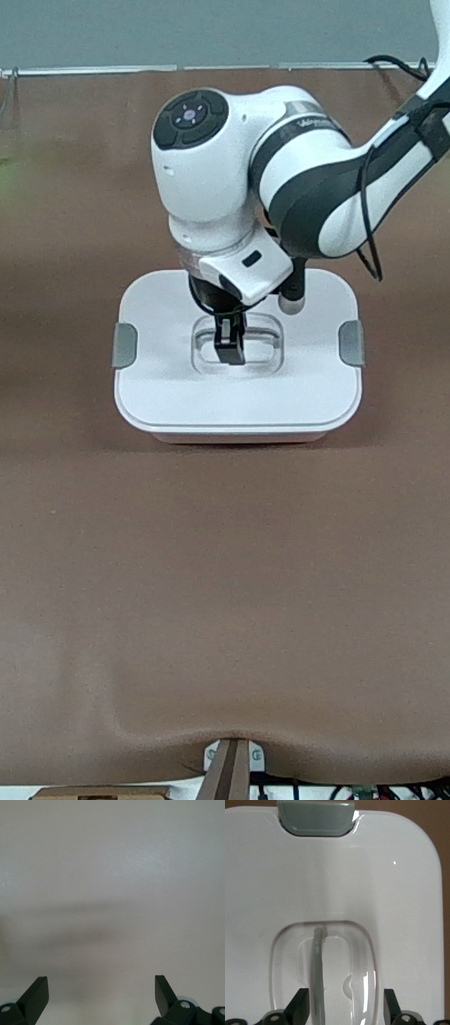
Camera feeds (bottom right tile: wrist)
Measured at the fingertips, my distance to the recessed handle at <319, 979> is 36 mm.
